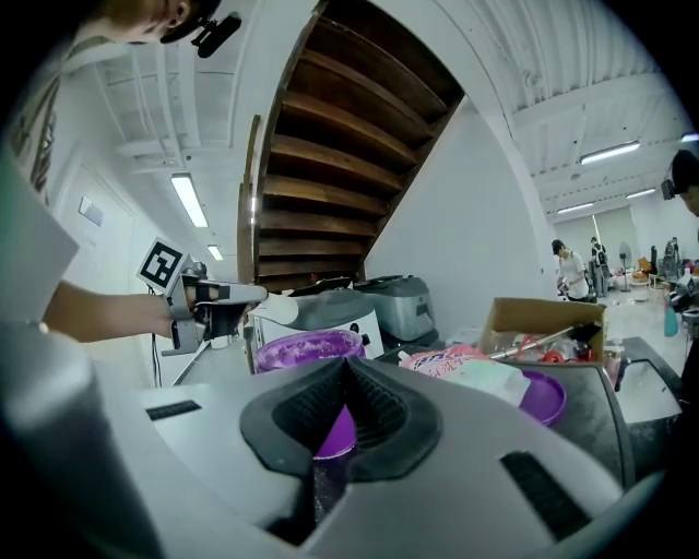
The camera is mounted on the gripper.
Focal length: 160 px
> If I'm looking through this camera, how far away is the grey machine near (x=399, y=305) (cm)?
Roughly 105.8 cm.
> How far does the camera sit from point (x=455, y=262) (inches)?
Roughly 45.0 in.
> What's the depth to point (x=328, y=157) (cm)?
Roughly 97.4 cm.
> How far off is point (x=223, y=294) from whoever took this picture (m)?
Roughly 0.200 m.
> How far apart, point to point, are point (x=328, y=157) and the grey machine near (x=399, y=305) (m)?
Roughly 1.114 m.
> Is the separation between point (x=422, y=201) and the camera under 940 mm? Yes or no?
No.
